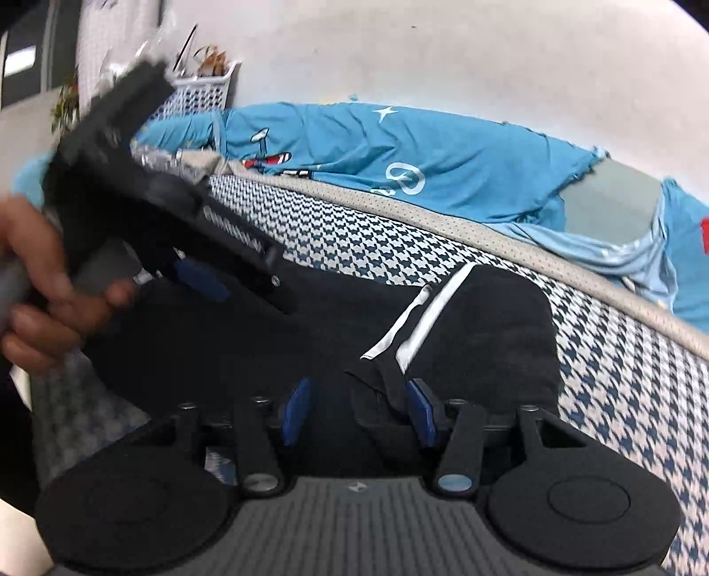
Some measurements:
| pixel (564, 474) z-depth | 52 mm |
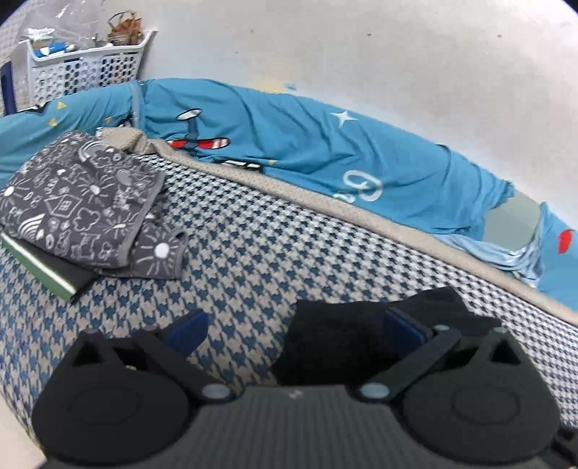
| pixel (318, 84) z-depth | 486 mm |
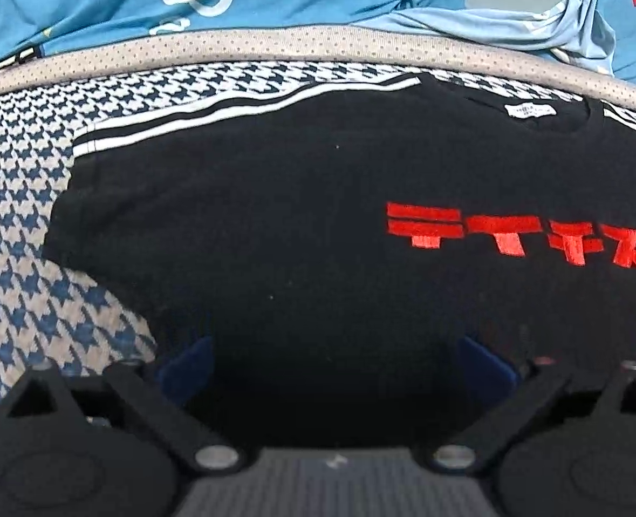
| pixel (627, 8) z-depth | 271 mm |
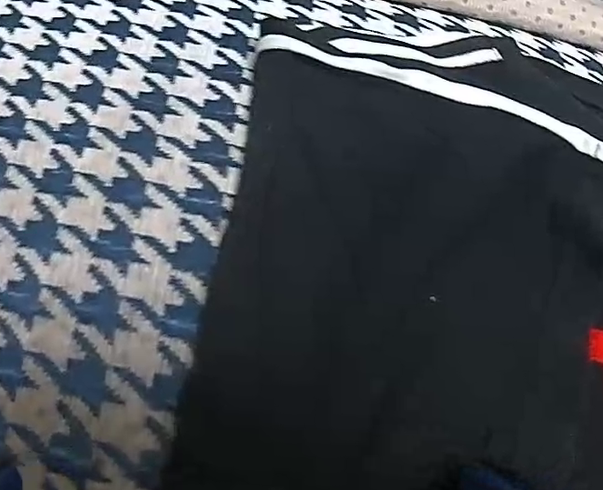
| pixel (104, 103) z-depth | 238 mm |
